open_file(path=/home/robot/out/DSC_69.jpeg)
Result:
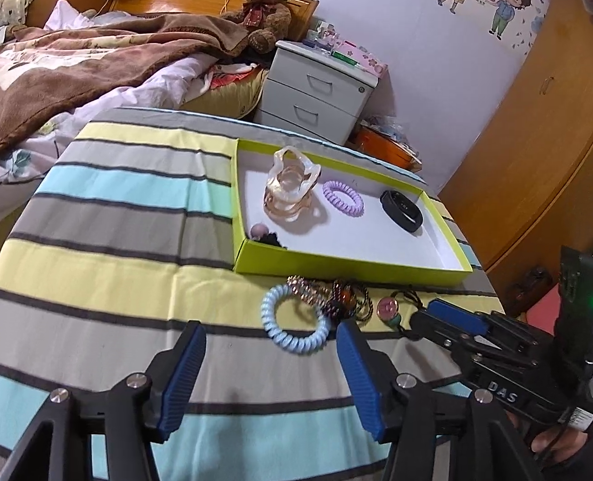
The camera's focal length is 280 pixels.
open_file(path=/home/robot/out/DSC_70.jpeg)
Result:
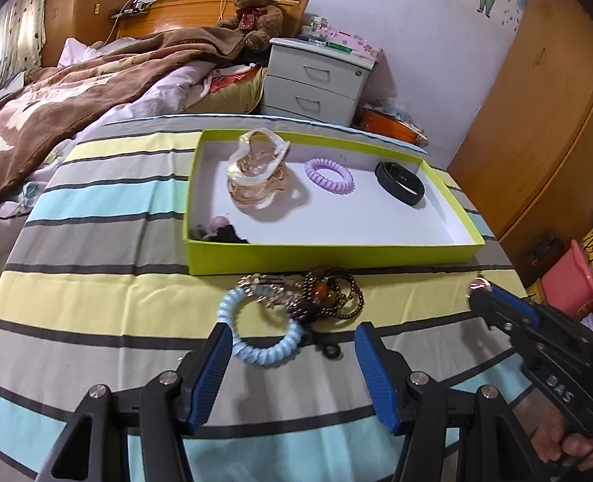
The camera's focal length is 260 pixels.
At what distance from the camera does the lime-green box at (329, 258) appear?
16.9 centimetres
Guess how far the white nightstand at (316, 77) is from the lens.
83.4 centimetres
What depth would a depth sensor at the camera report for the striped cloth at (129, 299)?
13.4 centimetres
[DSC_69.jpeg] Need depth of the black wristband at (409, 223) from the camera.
33.2 centimetres
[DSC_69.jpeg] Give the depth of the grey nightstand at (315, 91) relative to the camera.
93.8 centimetres
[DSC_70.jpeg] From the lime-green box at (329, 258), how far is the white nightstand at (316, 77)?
92.2 centimetres
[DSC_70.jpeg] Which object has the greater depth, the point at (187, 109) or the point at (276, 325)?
the point at (187, 109)
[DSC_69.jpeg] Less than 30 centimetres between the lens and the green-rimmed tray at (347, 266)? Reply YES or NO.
YES
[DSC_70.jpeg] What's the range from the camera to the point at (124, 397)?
6.0 centimetres
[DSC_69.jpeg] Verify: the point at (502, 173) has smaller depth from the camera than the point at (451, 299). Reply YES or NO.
NO
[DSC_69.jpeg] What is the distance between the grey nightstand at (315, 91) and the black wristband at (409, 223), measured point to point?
81.0 centimetres
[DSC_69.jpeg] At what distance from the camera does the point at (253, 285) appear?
19.9 centimetres
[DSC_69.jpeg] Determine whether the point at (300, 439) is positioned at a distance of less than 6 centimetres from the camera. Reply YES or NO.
NO
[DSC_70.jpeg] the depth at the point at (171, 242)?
17.0 centimetres
